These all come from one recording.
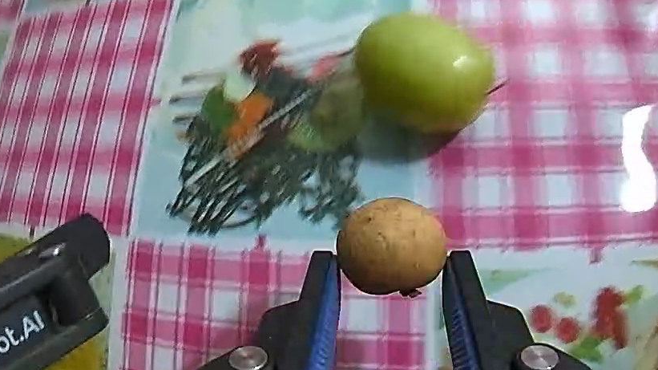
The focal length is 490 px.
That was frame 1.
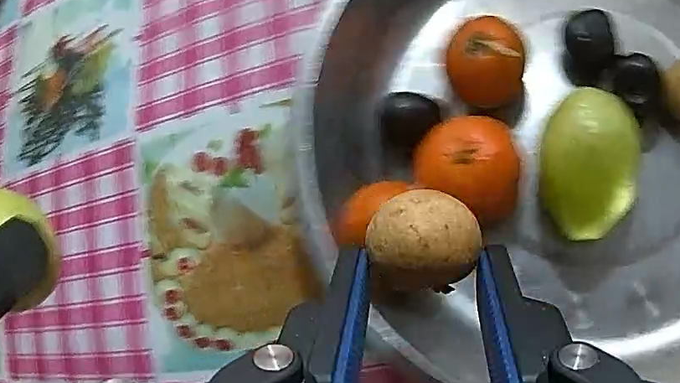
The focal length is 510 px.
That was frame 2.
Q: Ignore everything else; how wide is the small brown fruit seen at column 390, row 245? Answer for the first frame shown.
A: 27 mm.
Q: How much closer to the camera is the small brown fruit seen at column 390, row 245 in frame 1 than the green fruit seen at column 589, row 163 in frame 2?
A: 51 mm.
